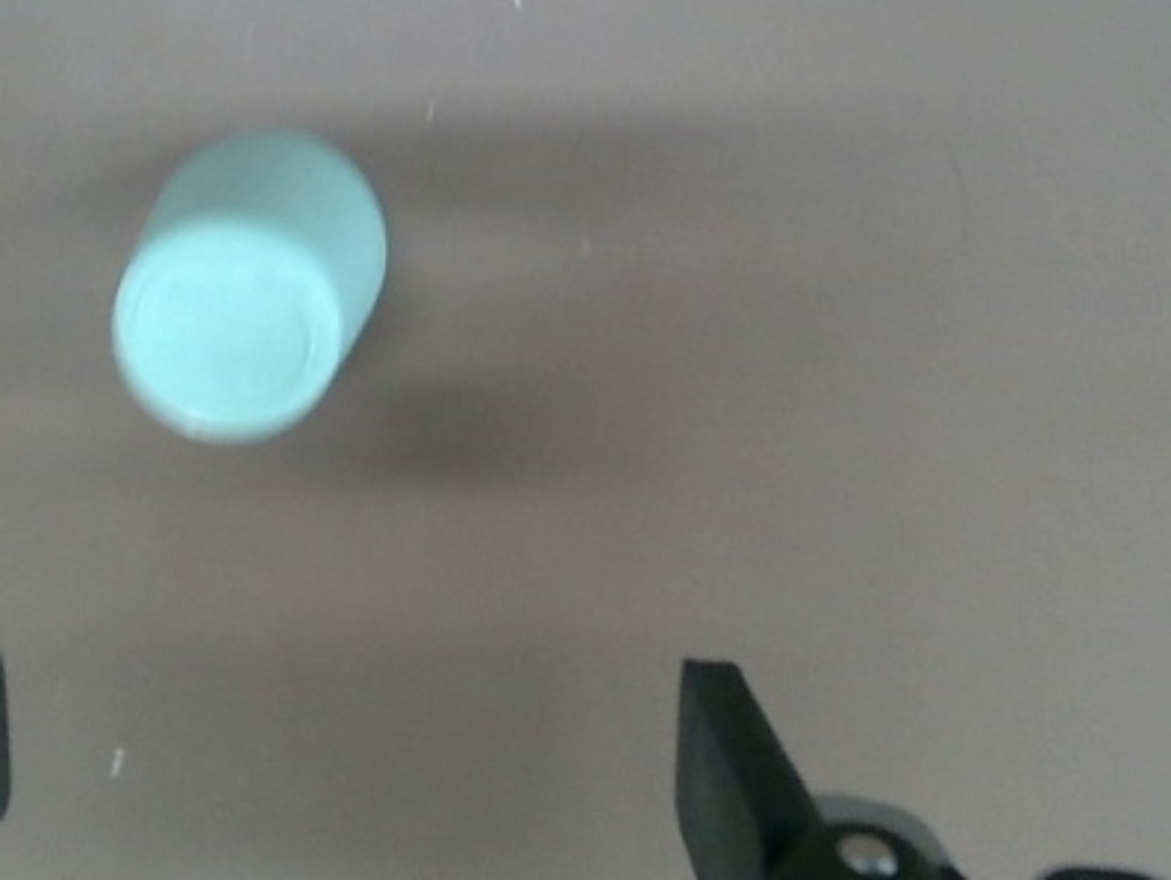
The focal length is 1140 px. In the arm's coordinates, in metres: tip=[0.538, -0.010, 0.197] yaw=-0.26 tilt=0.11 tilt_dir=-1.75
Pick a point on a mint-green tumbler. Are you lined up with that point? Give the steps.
Mint-green tumbler: pixel (251, 286)
Where the gripper would land: (381, 318)
Offset right in the picture ≈ -0.028 m
Offset up in the picture ≈ 0.032 m
Picture right, in the arm's axes = (cos(yaw), sin(yaw)) = (cos(-0.26), sin(-0.26)) = (0.966, -0.257)
Picture up, in the arm's axes = (-sin(yaw), cos(yaw)) = (0.257, 0.966)
Move = offset right × picture right + offset up × picture up = -0.028 × (0.966, -0.257) + 0.032 × (0.257, 0.966) = (-0.019, 0.038) m
Goal = tip + move = (0.538, -0.010) + (-0.019, 0.038) = (0.519, 0.028) m
Length of the move = √((-0.019)² + 0.038²) = 0.042 m
Lined up (within 0.02 m)? 0.042 ≥ 0.02, so no
